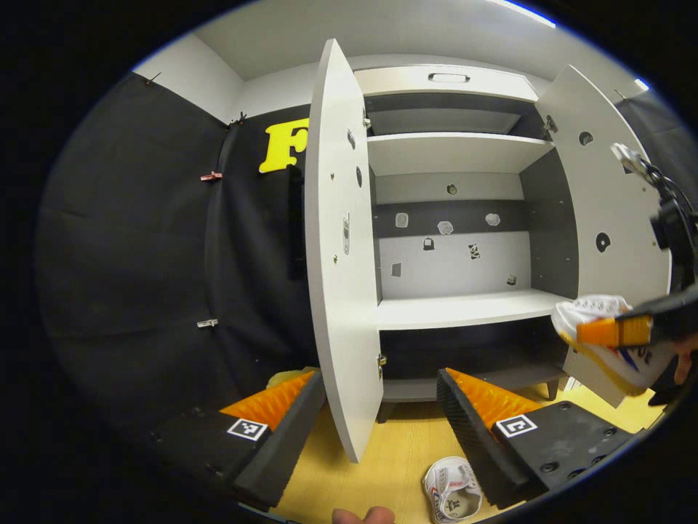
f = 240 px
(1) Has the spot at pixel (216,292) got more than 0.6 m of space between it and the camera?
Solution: Yes
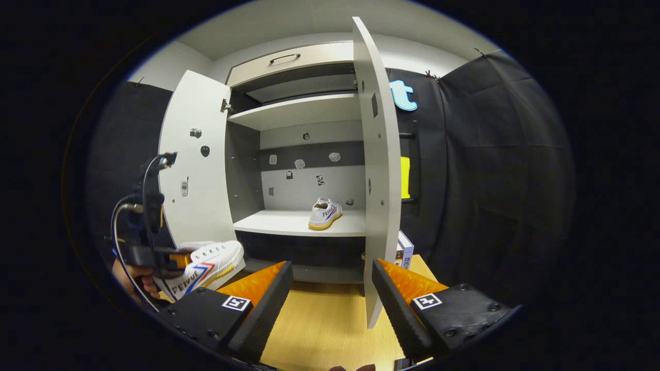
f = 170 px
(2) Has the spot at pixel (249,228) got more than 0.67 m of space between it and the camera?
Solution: No
